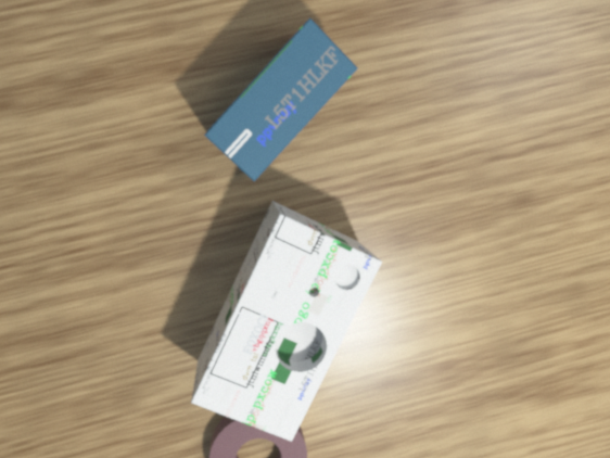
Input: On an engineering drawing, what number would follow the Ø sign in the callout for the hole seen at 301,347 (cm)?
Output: 3 cm
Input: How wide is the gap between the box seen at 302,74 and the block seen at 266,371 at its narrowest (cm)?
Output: 2 cm
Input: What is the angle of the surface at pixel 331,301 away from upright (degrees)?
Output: 90°
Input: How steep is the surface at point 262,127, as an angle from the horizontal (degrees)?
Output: 0°
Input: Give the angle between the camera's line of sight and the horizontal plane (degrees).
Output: 80°
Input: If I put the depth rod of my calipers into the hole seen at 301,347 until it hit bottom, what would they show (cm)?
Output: 2 cm
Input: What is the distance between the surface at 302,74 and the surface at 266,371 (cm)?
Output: 17 cm
